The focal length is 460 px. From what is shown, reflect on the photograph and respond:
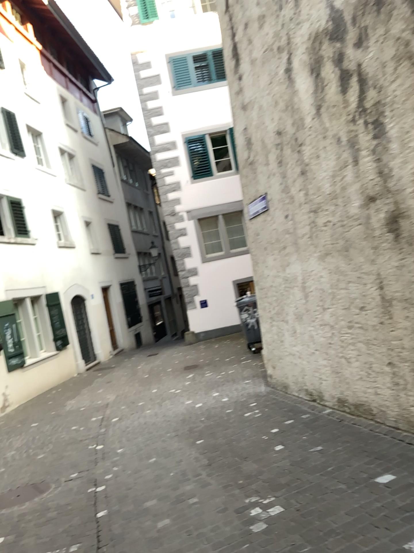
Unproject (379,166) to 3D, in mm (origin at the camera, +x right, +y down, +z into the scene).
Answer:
(1285, -770, 3430)

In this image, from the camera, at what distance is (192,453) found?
15.5 feet

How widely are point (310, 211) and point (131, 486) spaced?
3137 mm

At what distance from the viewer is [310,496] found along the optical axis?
3.07 metres

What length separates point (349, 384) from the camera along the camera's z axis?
4.47m

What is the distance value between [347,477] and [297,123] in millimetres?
3275

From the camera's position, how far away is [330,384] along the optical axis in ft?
16.0

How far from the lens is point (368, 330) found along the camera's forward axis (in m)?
3.98

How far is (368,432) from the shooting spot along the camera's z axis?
13.0 feet

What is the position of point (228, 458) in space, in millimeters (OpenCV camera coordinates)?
(210, 1737, 4297)

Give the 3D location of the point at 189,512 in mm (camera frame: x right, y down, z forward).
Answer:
(-119, 1765, 3391)

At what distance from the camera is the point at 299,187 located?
191 inches

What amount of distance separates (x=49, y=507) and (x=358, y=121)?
4.29m

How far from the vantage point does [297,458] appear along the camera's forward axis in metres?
3.82

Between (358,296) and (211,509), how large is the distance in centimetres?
211

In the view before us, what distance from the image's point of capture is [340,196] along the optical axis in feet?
13.3

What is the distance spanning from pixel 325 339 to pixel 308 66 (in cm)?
268
